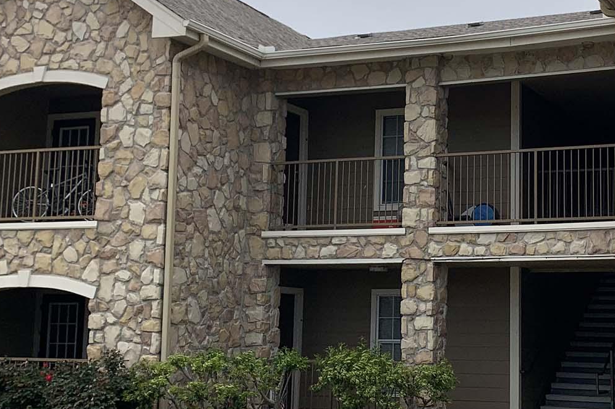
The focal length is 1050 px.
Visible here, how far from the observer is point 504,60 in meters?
14.8

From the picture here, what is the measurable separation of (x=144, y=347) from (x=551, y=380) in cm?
680

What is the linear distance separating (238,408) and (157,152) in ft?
12.0

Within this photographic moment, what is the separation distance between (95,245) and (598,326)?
28.3 ft

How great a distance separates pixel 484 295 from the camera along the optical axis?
16.5m

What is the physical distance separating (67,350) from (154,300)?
16.4ft

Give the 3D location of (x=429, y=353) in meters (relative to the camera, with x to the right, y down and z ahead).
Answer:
(1.69, 2.08, 14.47)

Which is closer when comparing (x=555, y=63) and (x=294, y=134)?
(x=555, y=63)

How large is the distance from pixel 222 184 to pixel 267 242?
3.76 feet

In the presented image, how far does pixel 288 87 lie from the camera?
16.3 m

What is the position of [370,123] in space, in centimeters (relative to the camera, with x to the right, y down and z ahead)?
(107, -138, 1769)

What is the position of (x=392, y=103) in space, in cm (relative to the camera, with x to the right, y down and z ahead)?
(143, -171, 1760)

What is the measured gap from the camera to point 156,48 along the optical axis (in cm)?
1497

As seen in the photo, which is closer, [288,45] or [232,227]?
[232,227]

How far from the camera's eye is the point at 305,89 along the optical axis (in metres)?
16.1

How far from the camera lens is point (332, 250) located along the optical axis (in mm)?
15506

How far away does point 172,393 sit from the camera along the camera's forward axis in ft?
45.5

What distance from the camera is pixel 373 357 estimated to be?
542 inches

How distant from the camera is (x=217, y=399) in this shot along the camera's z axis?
552 inches

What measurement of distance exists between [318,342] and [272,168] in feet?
10.9

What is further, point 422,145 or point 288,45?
point 288,45
